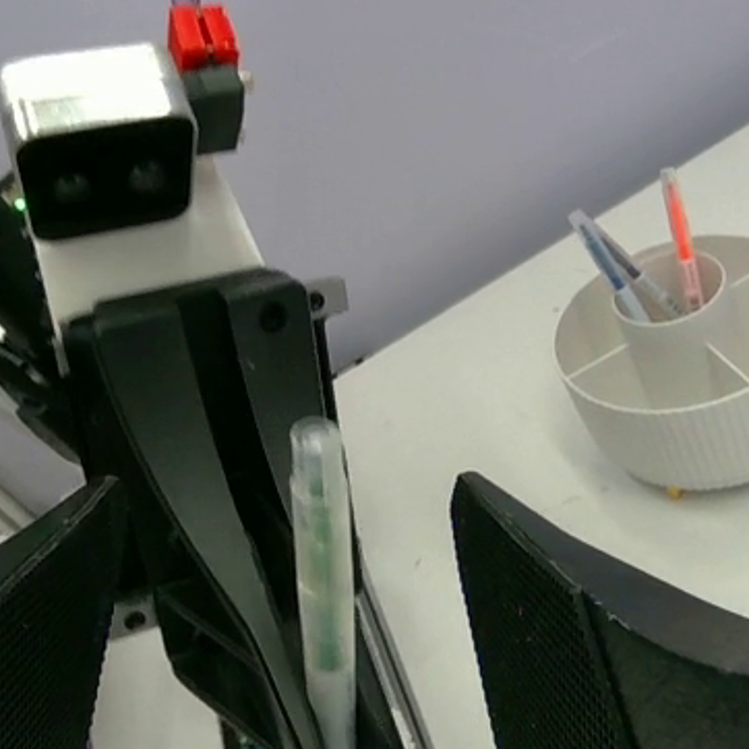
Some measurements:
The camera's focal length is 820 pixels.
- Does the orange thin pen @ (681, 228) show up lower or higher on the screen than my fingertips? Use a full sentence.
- The orange thin pen @ (681, 228) is higher in the photo.
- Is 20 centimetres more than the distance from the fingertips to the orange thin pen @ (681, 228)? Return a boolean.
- false
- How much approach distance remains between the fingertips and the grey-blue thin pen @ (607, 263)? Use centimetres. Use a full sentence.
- In the pointing direction, the distance still to close between the jaws and the grey-blue thin pen @ (607, 263) is 27.2 centimetres.
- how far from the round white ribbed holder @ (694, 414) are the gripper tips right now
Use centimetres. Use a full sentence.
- From the end effector fingertips to the round white ribbed holder @ (694, 414) it is 35.1 centimetres.
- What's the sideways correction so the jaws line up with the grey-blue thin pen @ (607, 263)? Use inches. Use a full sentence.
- Compared with the fingertips, the grey-blue thin pen @ (607, 263) sits off to the side by 7.2 inches right.
